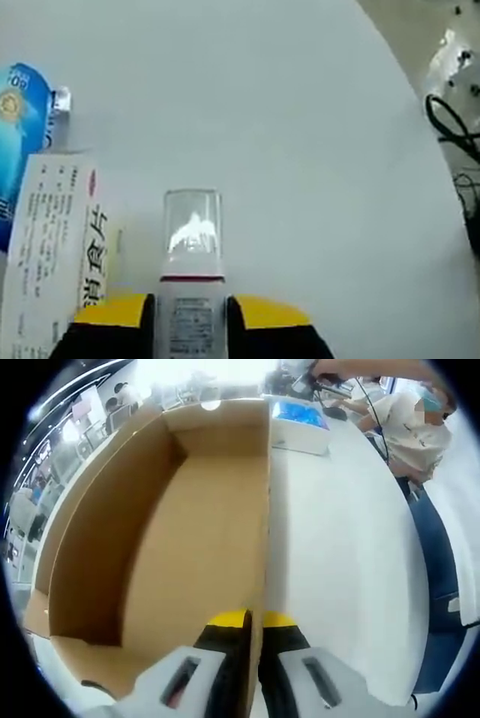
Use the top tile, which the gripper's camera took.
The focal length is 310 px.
Report the depth value at the small white bottle at pixel (189,278). Report lengths in cm. Digits only. Answer: 10.3
Report the depth value at the white table at pixel (273,39). Report lengths in cm. Digits only. Answer: 22.9
Report the depth value at the spot at pixel (56,321). Report lengths in cm. Digits only. Answer: 7.1
Report the depth value at the spot at pixel (124,68). Report lengths in cm. Digits only. Answer: 20.3
Report the depth value at the spot at pixel (94,314). Report lengths in cm. Digits only. Answer: 8.3
Report the depth value at the spot at pixel (101,260). Report lengths in cm. Digits only. Answer: 9.7
Guess how far the spot at pixel (271,164) is from the lens. Report lengths in cm. Digits only. Answer: 18.2
Need depth of the spot at pixel (292,236) from the camera. Report lengths in cm. Digits only. Answer: 16.5
